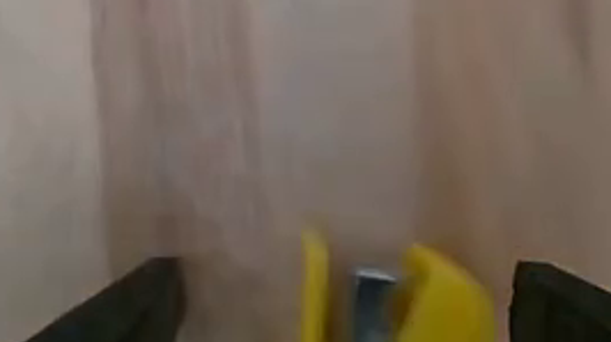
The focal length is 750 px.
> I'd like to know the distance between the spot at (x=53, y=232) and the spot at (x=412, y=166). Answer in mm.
53 millimetres
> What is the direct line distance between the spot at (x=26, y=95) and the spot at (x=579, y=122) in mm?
81 millimetres
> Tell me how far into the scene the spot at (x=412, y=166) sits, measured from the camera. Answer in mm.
110 millimetres
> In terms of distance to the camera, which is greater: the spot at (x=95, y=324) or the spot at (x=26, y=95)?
the spot at (x=26, y=95)
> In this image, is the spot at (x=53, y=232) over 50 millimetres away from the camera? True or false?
true
